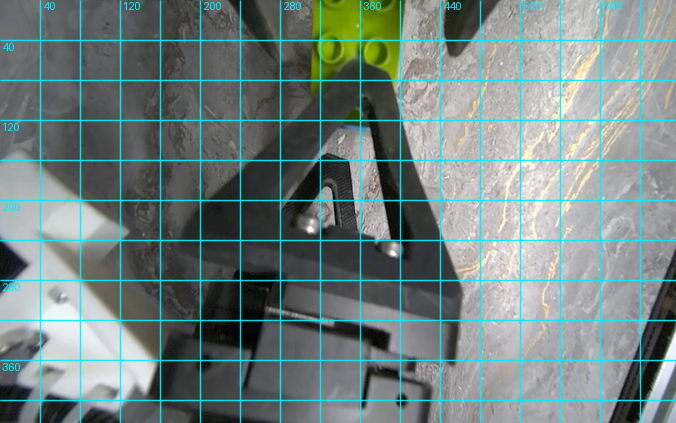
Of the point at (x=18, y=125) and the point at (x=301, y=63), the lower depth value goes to the point at (x=301, y=63).
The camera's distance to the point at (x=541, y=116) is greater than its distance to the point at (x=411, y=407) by 13.4 cm.
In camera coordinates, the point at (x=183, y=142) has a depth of 25.1 cm.
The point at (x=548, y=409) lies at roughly 24.0 cm from the camera.
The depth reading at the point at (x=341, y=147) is 23.2 cm.
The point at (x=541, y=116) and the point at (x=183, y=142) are 24.9 cm apart.
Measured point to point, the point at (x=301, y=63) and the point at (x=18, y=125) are 22.3 cm apart.
